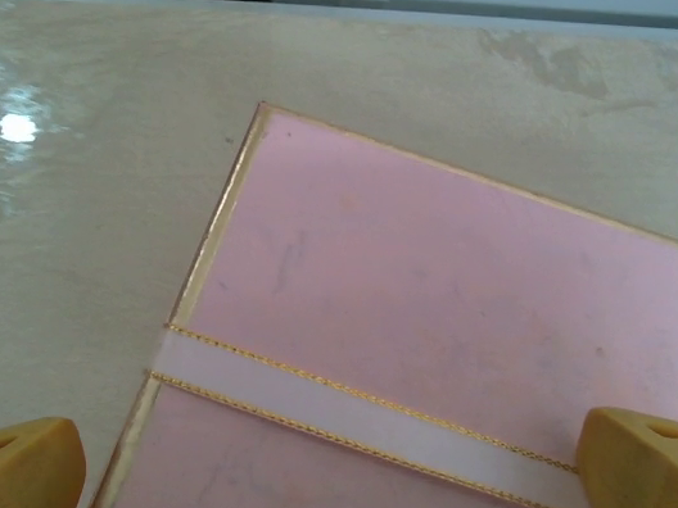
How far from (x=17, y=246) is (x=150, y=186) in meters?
0.046

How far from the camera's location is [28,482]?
0.078 m

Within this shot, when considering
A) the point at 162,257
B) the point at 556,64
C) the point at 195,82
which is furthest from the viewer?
the point at 556,64

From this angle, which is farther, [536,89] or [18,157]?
[536,89]

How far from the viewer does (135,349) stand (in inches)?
6.03

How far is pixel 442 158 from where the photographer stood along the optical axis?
186 millimetres

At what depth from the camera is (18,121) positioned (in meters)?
0.170

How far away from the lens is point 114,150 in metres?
0.171

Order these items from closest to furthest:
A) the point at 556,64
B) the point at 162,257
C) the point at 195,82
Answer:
the point at 162,257, the point at 195,82, the point at 556,64

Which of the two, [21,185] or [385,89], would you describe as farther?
[385,89]

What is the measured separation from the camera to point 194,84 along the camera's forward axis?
0.183 m

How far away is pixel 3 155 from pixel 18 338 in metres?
0.064

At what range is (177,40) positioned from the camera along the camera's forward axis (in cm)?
18.7

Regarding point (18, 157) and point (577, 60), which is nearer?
point (18, 157)

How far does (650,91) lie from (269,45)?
15.6 cm

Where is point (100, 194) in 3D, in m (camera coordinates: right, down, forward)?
(-0.081, -0.020, 0.166)

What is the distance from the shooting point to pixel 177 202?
169 millimetres

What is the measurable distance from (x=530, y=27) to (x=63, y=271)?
0.669 ft

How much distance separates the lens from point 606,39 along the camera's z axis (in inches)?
8.39

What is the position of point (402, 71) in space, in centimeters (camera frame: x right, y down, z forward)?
(2.5, -7.1, 19.5)

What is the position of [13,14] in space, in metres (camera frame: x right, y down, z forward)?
(-0.122, -0.090, 0.181)

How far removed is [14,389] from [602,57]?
0.818 ft
